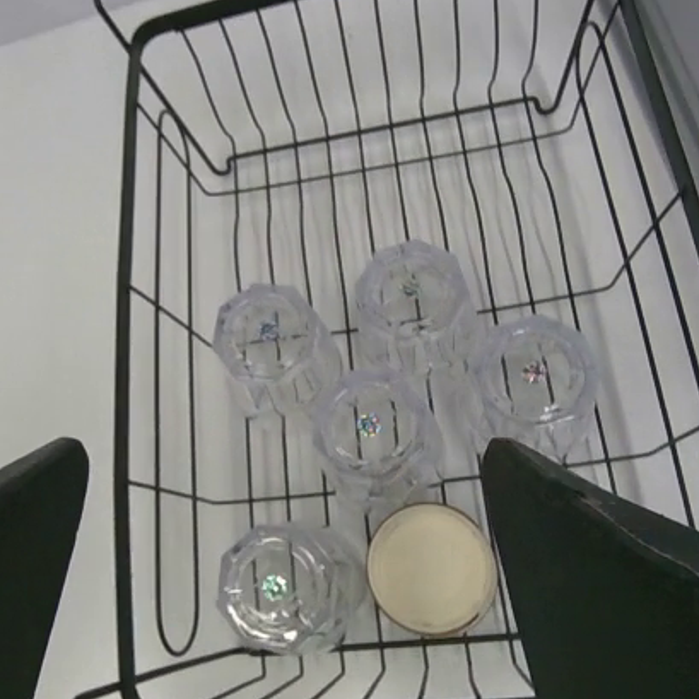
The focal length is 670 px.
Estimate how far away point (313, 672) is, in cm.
44.2
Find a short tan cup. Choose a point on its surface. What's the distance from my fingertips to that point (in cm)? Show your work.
Where the fingertips would meet: at (283, 450), depth ≈ 14.9 cm
Short tan cup: at (433, 568), depth ≈ 34.2 cm
Ahead = object depth - fingertip depth = 34.2 - 14.9 = 19.3 cm
Right of the fingertips ≈ 7.2 cm
Down from the fingertips ≈ 8.7 cm
Distance = √(ahead² + right² + down²) = √(19.3² + 7.2² + 8.7²) = 22.4 cm
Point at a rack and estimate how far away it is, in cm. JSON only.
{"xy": [122, 388], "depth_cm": 37.2}
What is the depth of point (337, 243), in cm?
53.2
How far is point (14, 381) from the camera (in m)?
0.561
